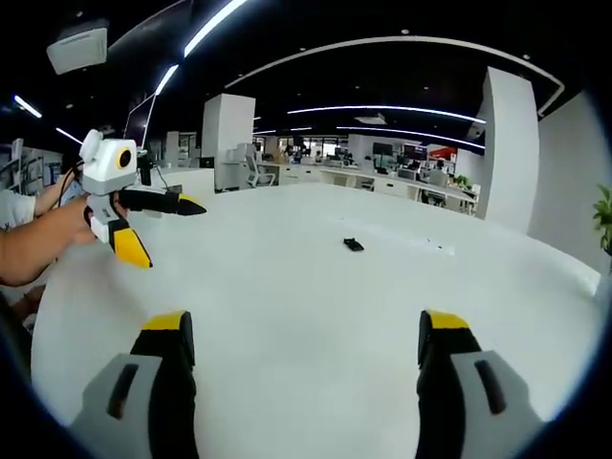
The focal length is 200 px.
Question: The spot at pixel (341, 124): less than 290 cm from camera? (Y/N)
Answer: N.

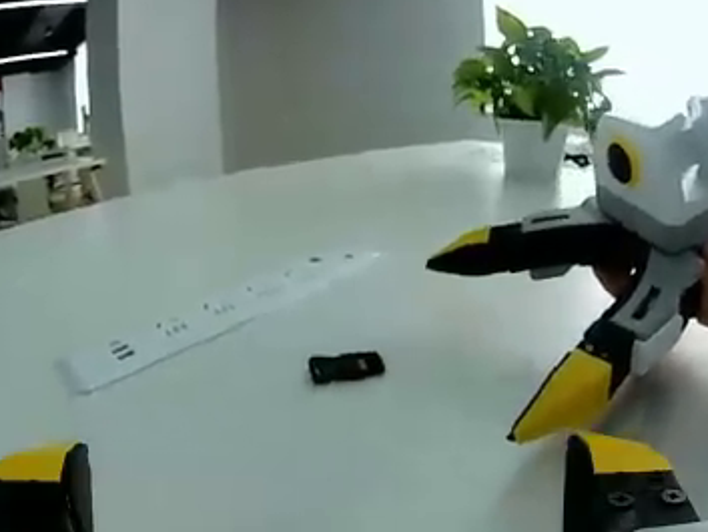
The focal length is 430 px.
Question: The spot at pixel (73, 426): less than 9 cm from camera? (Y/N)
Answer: N.

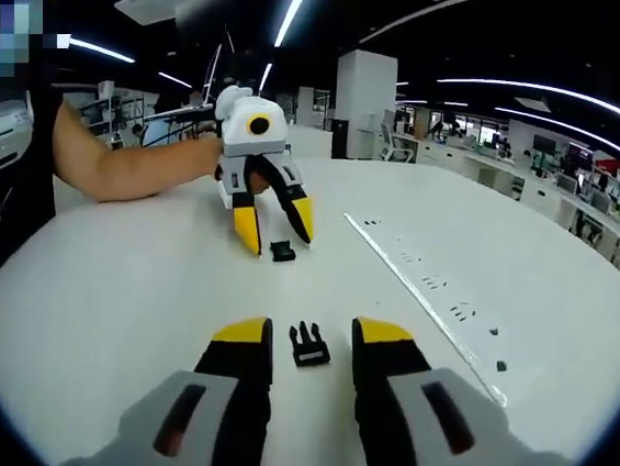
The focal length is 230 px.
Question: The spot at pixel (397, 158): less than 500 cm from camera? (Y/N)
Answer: Y.

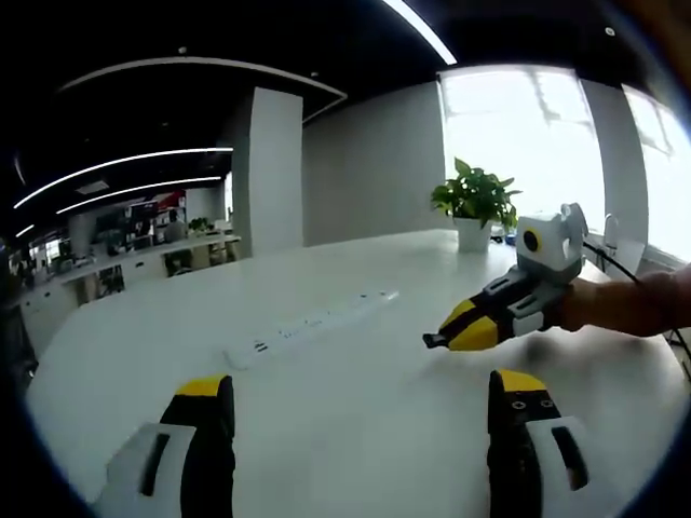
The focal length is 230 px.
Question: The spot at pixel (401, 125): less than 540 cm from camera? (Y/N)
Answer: Y.

